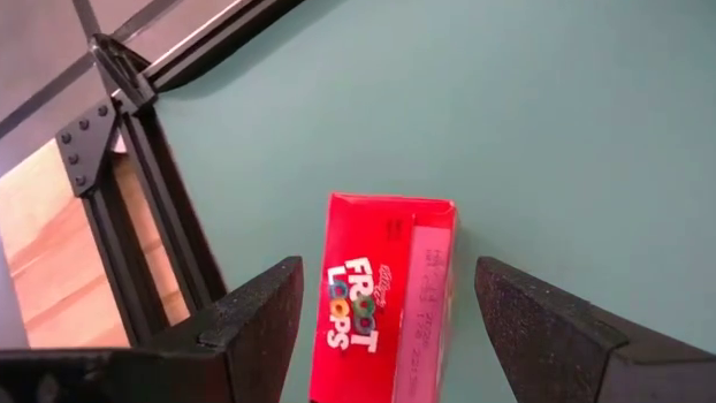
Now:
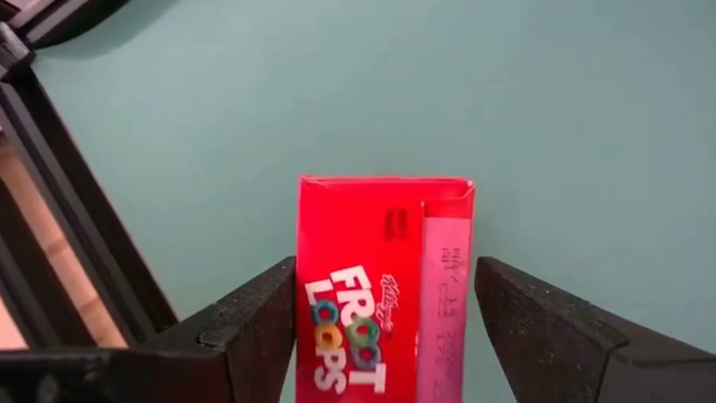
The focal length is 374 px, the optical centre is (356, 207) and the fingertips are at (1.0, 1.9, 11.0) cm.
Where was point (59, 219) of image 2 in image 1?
[157, 223]
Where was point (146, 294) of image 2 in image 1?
[213, 285]
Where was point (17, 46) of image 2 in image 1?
[147, 90]
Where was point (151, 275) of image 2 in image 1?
[218, 270]
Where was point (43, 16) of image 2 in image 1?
[167, 69]
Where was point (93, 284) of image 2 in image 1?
[176, 278]
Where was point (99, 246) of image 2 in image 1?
[184, 246]
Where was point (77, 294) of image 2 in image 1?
[163, 285]
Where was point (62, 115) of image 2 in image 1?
[170, 142]
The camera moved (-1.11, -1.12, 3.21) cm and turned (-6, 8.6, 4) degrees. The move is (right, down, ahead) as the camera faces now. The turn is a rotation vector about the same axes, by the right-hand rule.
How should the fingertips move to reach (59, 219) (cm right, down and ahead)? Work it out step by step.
In image 1: (157, 223)
Lens distortion: small, but the point shifts too little to triangulate reliably
Estimated depth ~ 21.4 cm
Right of the camera ~ -17.3 cm
Down from the camera ~ 0.7 cm
From the fingertips = (right, down, depth) - fingertips = (-17.3, 0.7, 21.4) - (1.0, 1.9, 11.0) = (-18.3, -1.2, 10.4) cm
Between the fingers? no
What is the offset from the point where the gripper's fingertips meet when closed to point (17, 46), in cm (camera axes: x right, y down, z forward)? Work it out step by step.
In image 1: (147, 90)
Lens distortion: small
With the camera's turn undone = (147, 90) rotated by (6, -8.6, -4) degrees = (44, 49)
Shift in x = 44 - 17 = 27 px
Pixels from centre = 44 - 356 = -312 px
Depth = (focal length * move right - pixels from centre * move ahead) / shift = (374 * (-1.11) - (-312) * 3.21) / 27 = (-415.14 - (-1001.52)) / 27 = 586.38 / 27 = 21.7 cm
Right of the camera ~ -19.9 cm
Down from the camera ~ -9.4 cm
From the fingertips = (right, down, depth) - fingertips = (-19.9, -9.4, 21.7) - (1.0, 1.9, 11.0) = (-20.9, -11.3, 10.7) cm
Between the fingers? no
